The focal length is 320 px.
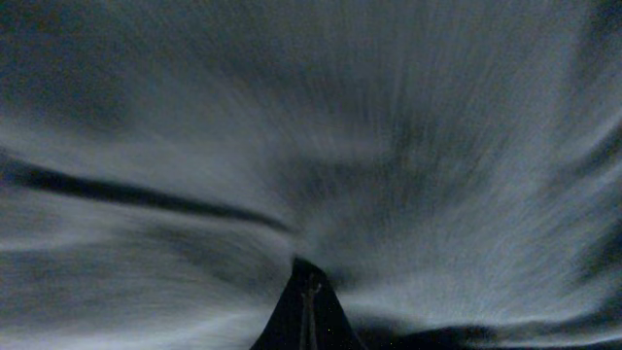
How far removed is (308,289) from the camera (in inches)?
3.11

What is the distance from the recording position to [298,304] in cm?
7.2

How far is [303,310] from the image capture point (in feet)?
0.230

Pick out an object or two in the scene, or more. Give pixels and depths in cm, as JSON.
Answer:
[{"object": "single dark wedge", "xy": [309, 311], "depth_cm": 7.0}]
